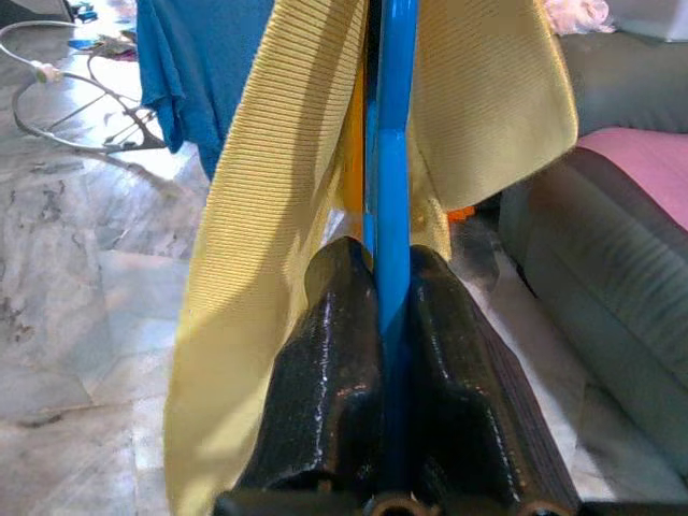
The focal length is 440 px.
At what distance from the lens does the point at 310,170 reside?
10.6 cm

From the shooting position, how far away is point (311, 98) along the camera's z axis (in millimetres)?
94

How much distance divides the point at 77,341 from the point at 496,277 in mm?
1033

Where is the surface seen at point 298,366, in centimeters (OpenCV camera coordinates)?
(-0.6, 1.6, 6.2)

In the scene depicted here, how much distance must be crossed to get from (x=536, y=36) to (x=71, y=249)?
53.78 inches

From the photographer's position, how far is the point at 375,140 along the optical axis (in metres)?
0.083

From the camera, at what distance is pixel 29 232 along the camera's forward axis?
4.111 feet

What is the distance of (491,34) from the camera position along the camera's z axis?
0.104m

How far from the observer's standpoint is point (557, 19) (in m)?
0.918

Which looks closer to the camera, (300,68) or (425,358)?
(425,358)

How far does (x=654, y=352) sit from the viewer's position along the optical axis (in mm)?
720

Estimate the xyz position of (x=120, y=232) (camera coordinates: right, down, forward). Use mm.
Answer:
(-653, -59, 1269)

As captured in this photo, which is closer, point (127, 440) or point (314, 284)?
point (314, 284)

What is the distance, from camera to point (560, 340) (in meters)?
1.002

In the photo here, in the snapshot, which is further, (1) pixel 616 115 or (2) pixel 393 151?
(1) pixel 616 115

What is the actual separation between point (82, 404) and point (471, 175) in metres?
0.991

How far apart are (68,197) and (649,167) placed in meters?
1.560
